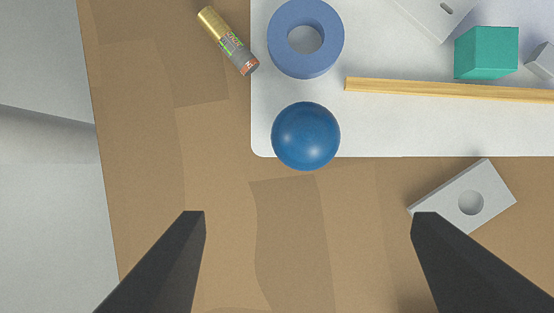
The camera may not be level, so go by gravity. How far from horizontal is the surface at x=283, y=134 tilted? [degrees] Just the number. 41
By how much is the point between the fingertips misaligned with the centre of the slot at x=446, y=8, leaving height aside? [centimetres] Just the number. 20.5
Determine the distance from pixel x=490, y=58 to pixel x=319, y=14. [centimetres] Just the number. 14.2
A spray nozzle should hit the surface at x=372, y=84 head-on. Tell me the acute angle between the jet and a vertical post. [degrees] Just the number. 0
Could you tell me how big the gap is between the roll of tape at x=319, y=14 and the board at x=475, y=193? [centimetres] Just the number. 14.0
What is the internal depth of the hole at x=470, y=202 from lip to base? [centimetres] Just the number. 0.5
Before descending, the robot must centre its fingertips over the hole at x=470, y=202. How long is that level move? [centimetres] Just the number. 15.7
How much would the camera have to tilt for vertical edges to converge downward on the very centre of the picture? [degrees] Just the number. 1
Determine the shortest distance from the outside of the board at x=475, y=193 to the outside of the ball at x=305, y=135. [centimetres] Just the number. 8.4
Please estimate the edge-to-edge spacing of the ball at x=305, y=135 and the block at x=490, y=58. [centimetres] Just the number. 11.6
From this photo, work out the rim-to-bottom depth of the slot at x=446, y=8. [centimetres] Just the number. 0.7
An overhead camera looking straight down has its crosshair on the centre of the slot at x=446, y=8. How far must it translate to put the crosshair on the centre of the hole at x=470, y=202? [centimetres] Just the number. 17.0
